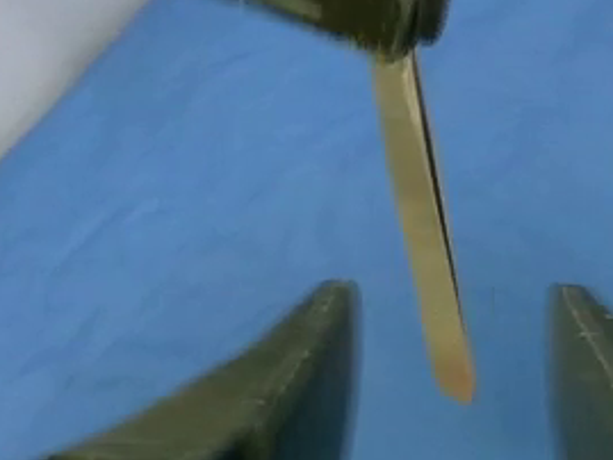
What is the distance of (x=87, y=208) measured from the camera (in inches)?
25.44

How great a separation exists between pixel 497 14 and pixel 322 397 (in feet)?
1.519

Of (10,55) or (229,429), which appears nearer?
(229,429)

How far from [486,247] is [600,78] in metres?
0.117

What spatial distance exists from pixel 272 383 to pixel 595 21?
1.504 feet

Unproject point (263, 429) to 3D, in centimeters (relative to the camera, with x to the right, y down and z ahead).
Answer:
(-0.4, 1.9, 8.7)

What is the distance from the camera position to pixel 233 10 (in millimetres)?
660

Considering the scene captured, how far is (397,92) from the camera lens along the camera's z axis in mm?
149

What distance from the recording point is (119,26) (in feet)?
2.360

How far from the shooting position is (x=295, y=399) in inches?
3.94

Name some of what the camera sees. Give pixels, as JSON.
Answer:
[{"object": "instrument", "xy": [420, 224]}]

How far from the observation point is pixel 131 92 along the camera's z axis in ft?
2.219

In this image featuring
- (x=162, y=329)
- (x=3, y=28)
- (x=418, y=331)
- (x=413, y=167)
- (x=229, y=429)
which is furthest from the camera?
(x=3, y=28)

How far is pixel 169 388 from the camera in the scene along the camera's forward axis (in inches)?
21.42

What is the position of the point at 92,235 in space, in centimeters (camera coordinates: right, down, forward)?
(-14.0, 0.3, 63.1)

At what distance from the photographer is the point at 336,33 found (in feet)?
0.467

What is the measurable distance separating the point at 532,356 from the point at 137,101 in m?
0.361

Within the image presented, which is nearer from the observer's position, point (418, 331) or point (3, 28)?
point (418, 331)
